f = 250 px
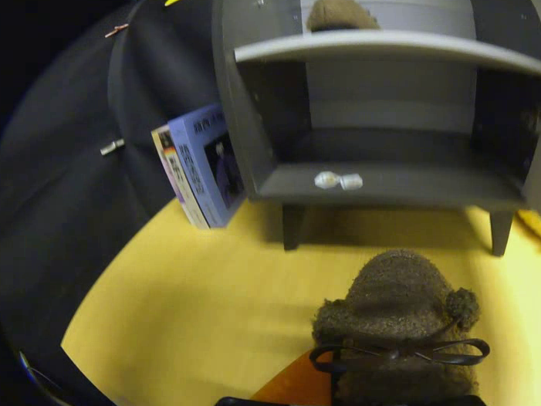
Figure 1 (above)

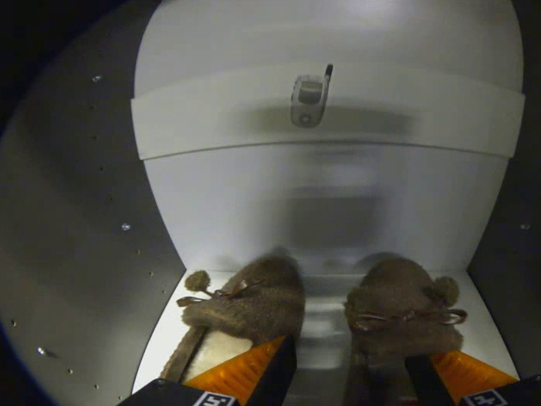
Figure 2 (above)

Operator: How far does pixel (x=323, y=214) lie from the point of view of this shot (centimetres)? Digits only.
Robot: 22.2
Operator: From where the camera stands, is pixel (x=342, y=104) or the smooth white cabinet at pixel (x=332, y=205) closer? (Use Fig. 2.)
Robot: pixel (x=342, y=104)
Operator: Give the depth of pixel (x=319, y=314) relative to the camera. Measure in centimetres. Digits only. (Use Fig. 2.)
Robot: 20.7
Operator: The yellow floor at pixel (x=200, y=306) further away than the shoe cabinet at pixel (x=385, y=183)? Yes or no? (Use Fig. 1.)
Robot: Yes.
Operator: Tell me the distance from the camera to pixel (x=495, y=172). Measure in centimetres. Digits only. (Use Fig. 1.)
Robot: 23.8
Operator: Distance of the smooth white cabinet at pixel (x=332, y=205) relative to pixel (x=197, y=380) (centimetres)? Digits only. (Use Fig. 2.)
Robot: 18.2
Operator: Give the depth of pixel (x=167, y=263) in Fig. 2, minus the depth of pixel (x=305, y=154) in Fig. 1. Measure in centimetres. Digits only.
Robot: -11.3
